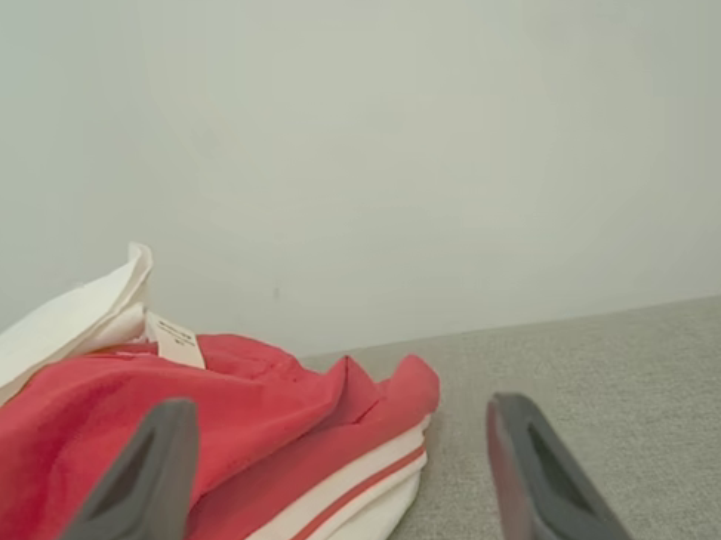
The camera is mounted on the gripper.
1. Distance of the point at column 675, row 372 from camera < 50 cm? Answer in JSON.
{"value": true}
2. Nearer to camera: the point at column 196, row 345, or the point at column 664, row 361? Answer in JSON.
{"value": "point at column 196, row 345"}
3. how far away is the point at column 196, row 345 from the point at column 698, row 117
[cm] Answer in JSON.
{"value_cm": 44.6}
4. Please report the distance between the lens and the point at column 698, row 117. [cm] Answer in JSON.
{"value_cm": 57.9}
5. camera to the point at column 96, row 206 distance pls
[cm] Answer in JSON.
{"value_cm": 62.9}
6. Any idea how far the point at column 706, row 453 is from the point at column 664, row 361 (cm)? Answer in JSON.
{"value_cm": 9.2}
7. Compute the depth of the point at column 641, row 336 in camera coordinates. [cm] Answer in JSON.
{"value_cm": 41.4}
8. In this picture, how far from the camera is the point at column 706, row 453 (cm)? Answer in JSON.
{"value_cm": 29.0}
